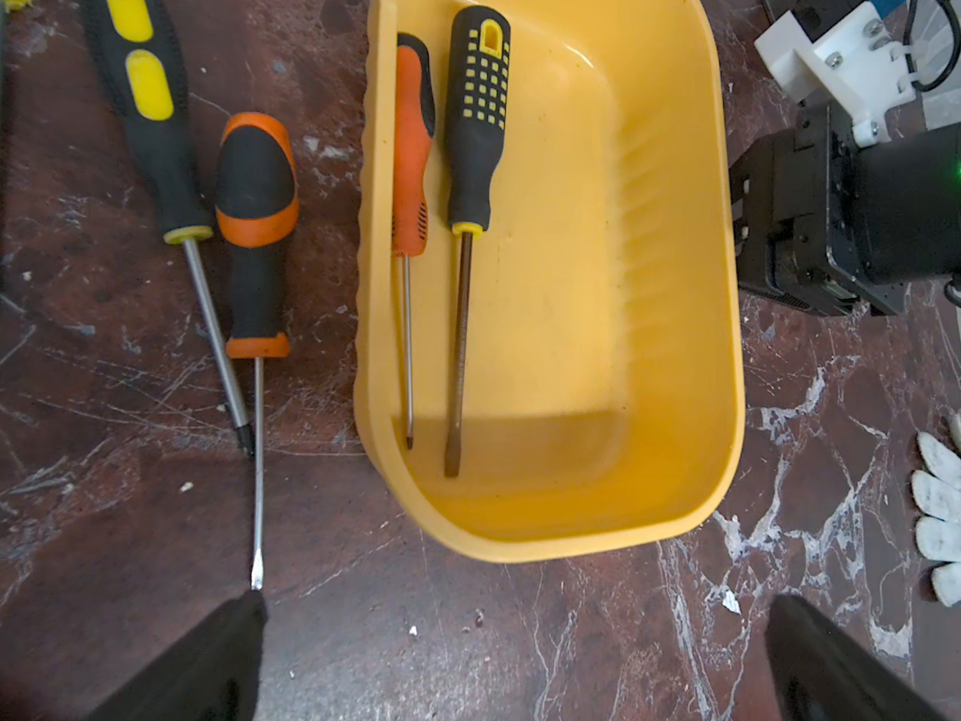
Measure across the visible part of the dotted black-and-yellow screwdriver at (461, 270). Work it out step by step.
Actual span ≈ 18.6 cm
Edge pixels: (444, 469), (484, 6)
Span in the image = sqrt((484 - 444)^2 + (469 - 6)^2) = 465 px
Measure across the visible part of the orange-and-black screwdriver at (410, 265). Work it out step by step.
Actual span ≈ 15.4 cm
Edge pixels: (405, 442), (417, 37)
Span in the image = sqrt((417 - 405)^2 + (442 - 37)^2) = 405 px
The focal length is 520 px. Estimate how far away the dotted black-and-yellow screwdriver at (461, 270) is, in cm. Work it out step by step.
Distance = focal length * actual span / span in the image = 520 * 18.6 / 465 = 20.8 cm
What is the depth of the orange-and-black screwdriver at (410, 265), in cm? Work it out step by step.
Distance = focal length * actual span / span in the image = 520 * 15.4 / 405 = 19.8 cm
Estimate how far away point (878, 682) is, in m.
0.070
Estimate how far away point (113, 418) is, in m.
0.163
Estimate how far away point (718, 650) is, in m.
0.287
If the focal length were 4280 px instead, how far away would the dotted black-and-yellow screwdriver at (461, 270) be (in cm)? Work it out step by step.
Distance = focal length * actual span / span in the image = 4280 * 18.6 / 465 = 171.2 cm
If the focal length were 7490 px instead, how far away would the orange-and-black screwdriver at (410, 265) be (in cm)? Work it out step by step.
Distance = focal length * actual span / span in the image = 7490 * 15.4 / 405 = 284.8 cm
